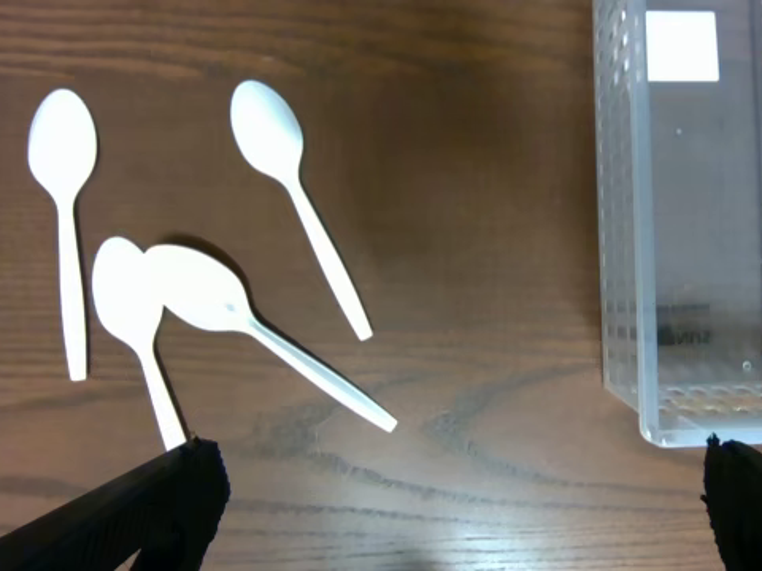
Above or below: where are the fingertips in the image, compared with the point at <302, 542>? above
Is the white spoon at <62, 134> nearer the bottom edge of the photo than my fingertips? no
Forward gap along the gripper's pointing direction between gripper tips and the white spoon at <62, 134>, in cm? 23.2cm
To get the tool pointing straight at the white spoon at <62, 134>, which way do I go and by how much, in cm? 22.9cm to the left and 2.1cm up
